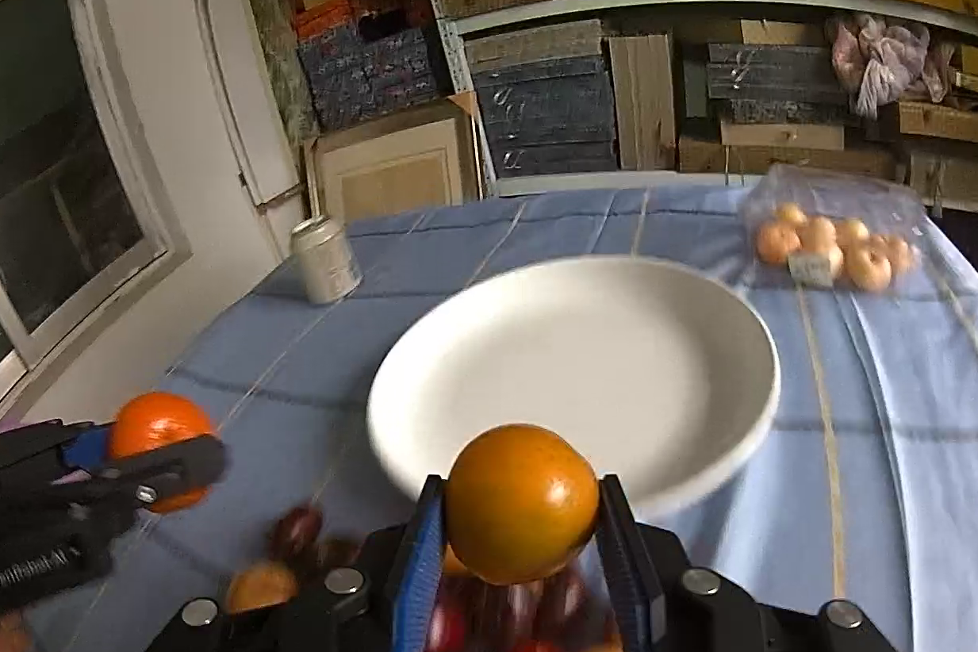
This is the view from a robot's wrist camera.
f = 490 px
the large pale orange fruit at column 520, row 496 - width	36 mm
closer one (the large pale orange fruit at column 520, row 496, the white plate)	the large pale orange fruit
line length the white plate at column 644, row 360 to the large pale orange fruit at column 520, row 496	242 mm
